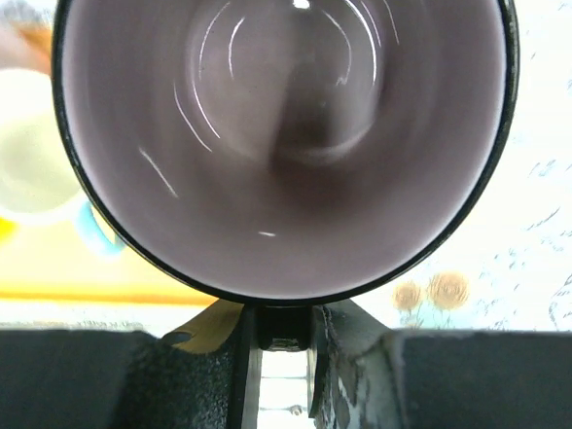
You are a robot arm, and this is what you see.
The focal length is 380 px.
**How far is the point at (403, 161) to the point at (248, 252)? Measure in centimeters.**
About 4.7 cm

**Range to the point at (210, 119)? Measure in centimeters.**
About 12.7 cm

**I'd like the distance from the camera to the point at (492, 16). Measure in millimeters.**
About 70 mm

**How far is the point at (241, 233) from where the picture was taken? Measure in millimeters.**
About 102 mm

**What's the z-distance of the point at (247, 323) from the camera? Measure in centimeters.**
About 8.6 cm

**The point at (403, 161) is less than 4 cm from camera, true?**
No

